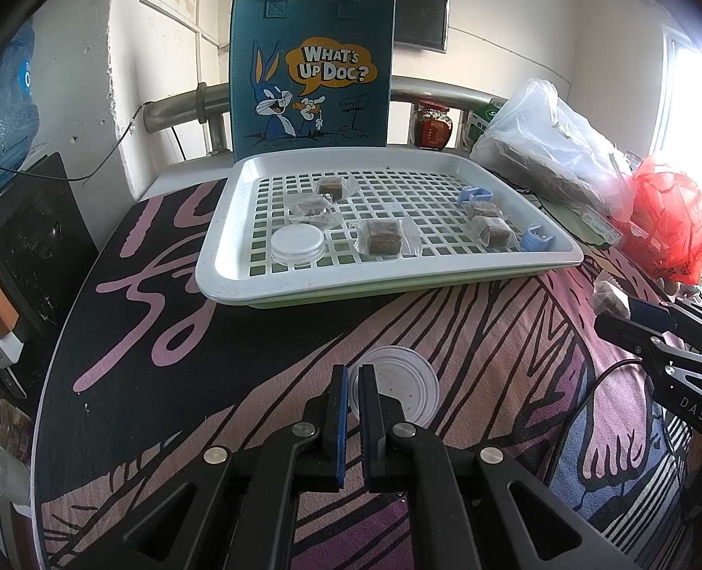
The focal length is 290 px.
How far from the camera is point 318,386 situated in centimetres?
14.1

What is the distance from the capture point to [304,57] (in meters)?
0.331

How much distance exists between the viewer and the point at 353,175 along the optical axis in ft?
1.076

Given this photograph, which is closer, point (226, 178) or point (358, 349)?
point (358, 349)

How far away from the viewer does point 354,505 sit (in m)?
0.096

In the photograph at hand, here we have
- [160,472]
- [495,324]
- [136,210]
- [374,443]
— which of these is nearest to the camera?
[374,443]

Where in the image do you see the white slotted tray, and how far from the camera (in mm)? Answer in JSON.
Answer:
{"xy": [441, 167], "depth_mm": 363}

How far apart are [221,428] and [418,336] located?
4.86 inches

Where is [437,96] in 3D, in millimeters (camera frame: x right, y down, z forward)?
(183, -405, 492)

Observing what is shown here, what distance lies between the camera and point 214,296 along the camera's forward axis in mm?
138

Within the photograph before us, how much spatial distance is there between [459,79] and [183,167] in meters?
1.748

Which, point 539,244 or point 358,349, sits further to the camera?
point 539,244

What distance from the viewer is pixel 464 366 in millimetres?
153

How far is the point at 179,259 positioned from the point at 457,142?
0.618 m

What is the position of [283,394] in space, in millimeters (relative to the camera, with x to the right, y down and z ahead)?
(-35, 56, 136)

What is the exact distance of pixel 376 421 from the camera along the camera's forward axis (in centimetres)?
8.2

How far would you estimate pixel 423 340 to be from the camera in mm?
166

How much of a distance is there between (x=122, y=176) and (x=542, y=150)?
68.6 cm

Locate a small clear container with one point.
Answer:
[404,387]
